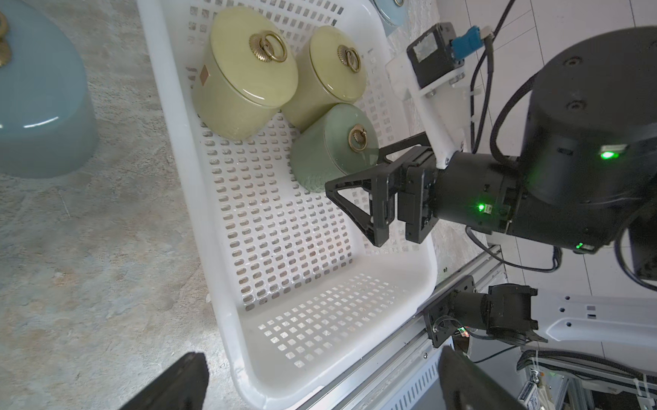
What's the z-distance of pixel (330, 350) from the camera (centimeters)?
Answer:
about 21.5 centimeters
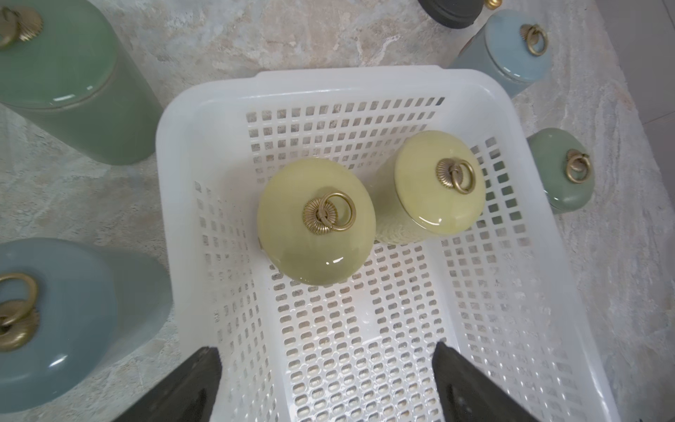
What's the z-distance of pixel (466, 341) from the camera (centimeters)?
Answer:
about 25.4 centimeters
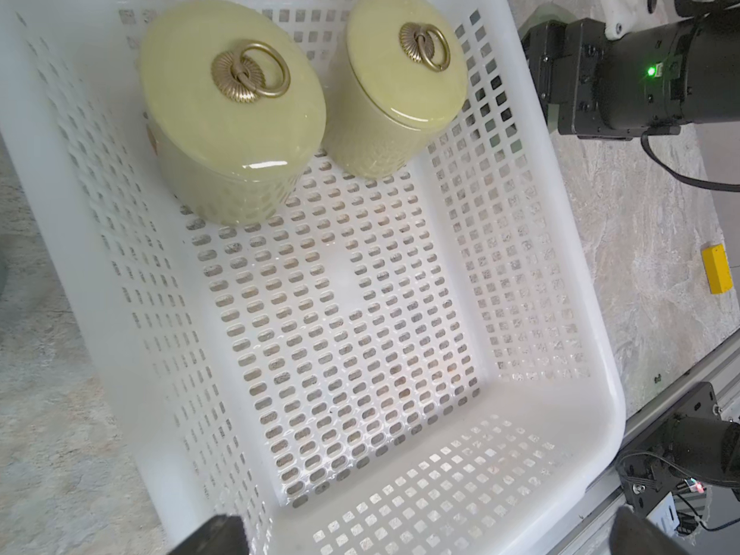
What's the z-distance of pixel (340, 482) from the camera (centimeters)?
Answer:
about 27.6 centimeters
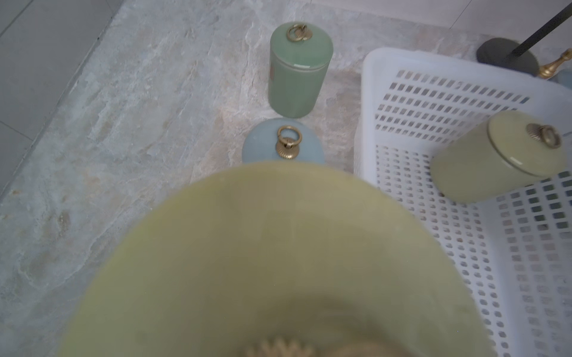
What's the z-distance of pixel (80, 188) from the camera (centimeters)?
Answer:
about 24.1 centimeters
